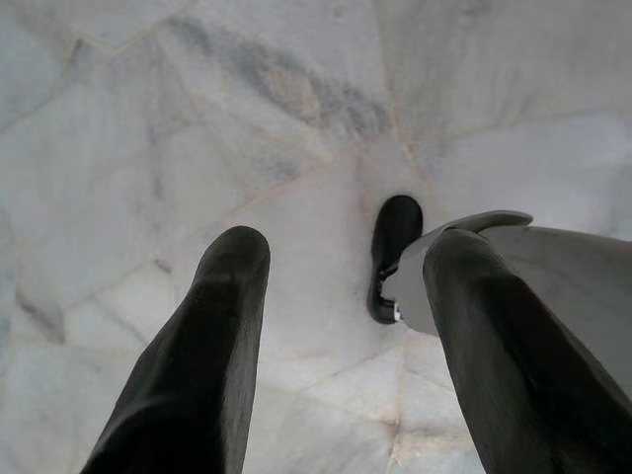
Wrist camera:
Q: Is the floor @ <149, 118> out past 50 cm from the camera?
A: yes
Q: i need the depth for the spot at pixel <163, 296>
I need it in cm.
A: approx. 67.9 cm
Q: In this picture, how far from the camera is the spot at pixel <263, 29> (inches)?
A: approx. 24.5 in
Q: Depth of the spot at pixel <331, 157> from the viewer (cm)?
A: approx. 62.8 cm
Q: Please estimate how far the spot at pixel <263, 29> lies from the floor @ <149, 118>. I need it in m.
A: approx. 0.232 m
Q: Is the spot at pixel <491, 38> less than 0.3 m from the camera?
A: no
